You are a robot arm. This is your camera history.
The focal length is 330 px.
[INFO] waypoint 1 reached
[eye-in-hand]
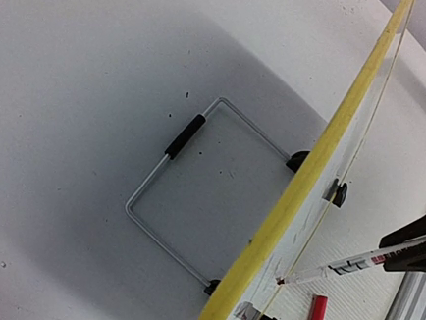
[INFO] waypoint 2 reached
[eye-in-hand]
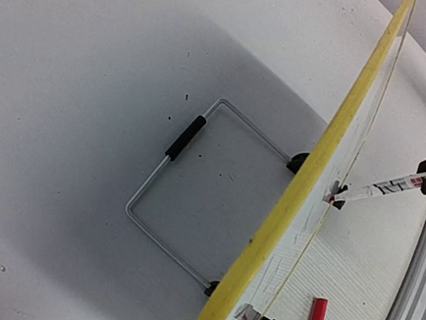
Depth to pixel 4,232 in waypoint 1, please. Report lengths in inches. 9.0
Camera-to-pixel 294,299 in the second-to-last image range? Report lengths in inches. 11.6
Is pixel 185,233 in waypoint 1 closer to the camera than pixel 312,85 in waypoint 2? Yes
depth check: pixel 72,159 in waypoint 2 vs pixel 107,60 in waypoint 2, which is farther pixel 107,60 in waypoint 2
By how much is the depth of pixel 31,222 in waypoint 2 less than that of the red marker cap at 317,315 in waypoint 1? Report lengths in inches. 1.9
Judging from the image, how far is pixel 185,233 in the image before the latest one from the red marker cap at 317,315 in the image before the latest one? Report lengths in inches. 6.0
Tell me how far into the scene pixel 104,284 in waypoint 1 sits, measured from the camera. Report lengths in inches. 9.6
